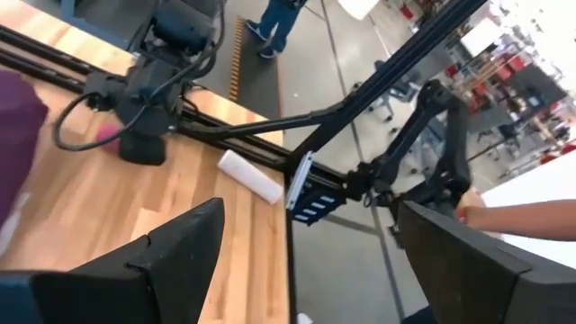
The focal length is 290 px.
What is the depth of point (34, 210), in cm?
43.0
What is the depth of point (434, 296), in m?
0.085
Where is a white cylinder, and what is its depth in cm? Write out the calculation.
Location: (252, 175)
Endpoints: (221, 157), (280, 196)
Size in pixels = √((280 - 221)² + (196 - 157)²) = 71 px
True size ≈ 16.4 cm
Distance = focal length × true size / size in pixels = 290 × 16.4 / 71 = 67.0 cm
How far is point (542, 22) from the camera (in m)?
4.010
